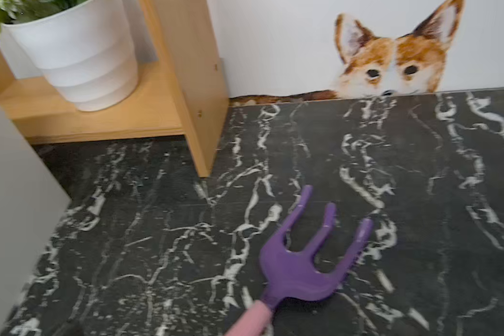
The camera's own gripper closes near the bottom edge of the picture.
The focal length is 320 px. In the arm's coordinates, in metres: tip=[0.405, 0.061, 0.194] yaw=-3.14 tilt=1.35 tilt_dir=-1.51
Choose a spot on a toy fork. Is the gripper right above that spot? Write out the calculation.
Toy fork: at (293, 272)
Spot straight below the gripper: below the image
Offset right in the image ≈ 0.011 m
Offset up in the image ≈ 0.111 m
Image right, in the arm's axes = (cos(yaw), sin(yaw)) = (cos(-3.14), sin(-3.14)) = (-1.000, -0.002)
Image up, in the arm's axes = (-sin(yaw), cos(yaw)) = (0.002, -1.000)
Move = offset right × image right + offset up × image up = 0.011 × (-1.000, -0.002) + 0.111 × (0.002, -1.000) = (-0.011, -0.111) m
Goal = tip + move = (0.405, 0.061) + (-0.011, -0.111) = (0.394, -0.050) m
Distance to move = √((-0.011)² + (-0.111)²) = 0.112 m
Lined up (within 0.02 m)? 0.112 ≥ 0.02, so no
